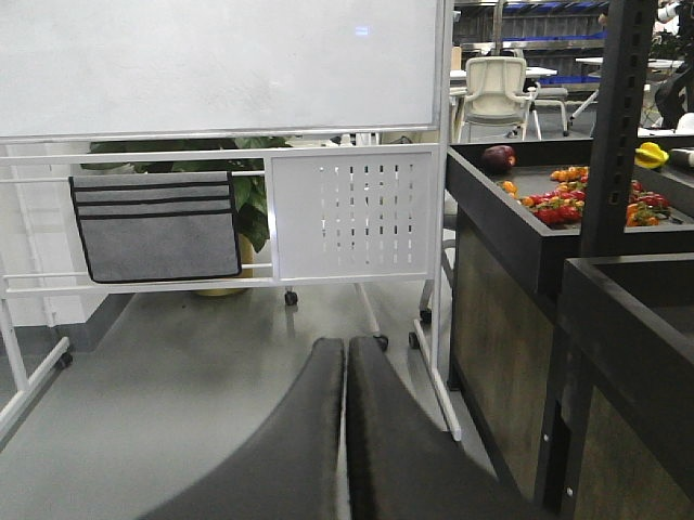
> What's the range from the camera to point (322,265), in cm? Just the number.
150.7
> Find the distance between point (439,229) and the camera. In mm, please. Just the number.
1455
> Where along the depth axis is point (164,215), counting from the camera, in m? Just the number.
1.419
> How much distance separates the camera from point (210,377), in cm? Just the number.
178.2
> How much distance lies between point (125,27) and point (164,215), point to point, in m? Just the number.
0.459
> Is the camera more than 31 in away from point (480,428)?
yes
